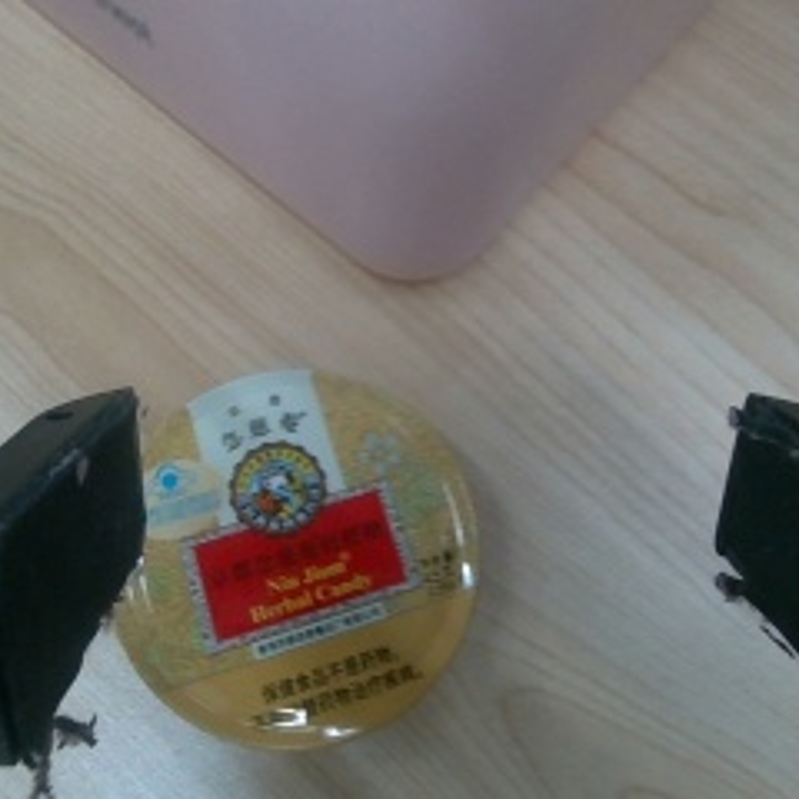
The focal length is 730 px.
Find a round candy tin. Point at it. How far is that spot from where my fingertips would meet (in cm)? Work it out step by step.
Where the fingertips would meet: at (415, 441), depth ≈ 11.2 cm
Round candy tin: at (294, 614), depth ≈ 13.1 cm
Forward = object depth − fingertip depth = 13.1 − 11.2 = 1.9 cm
Right of the fingertips ≈ -2.0 cm
Down from the fingertips ≈ 3.2 cm
Straight-line distance = √(forward² + right² + down²) = √(1.9² + (-2.0)² + 3.2²) = 4.2 cm
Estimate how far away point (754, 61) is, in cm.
20.3
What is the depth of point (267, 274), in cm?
17.5
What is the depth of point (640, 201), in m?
0.187
